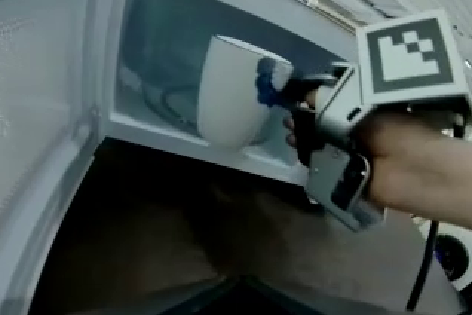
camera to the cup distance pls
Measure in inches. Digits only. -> 8.2
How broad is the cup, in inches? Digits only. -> 2.8
